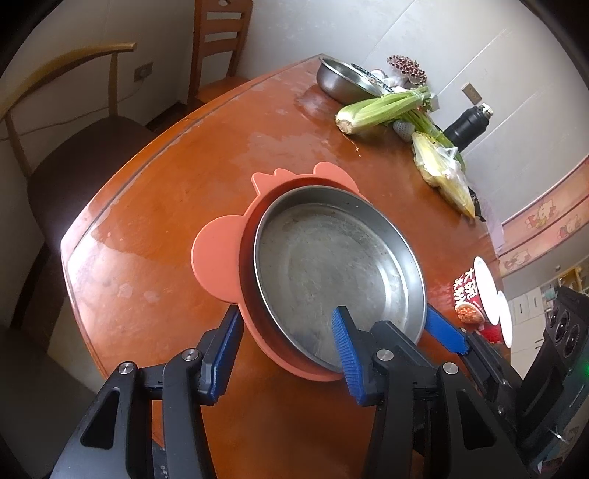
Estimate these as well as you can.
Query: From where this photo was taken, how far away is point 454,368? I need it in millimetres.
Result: ~61 millimetres.
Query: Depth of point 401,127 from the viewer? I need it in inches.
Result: ~17.8 inches.
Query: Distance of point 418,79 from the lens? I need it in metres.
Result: ~0.642 metres.
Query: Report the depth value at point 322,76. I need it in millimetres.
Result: ~366 millimetres.
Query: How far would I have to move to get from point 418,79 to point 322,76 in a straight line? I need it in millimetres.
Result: ~667 millimetres.
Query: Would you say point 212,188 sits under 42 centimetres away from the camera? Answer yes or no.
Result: Yes.
